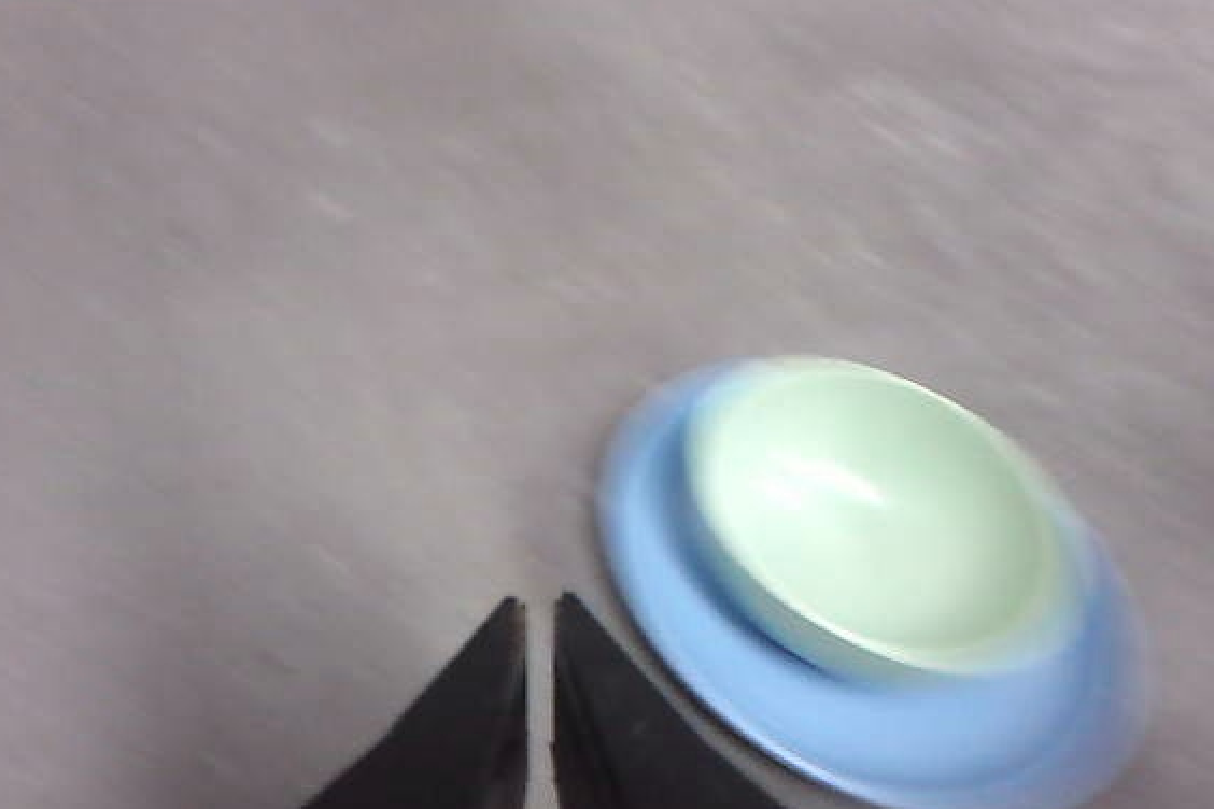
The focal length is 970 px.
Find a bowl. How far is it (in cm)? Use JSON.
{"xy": [872, 523], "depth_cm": 42.2}
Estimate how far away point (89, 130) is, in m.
0.56
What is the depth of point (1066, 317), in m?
0.56
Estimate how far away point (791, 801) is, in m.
0.34
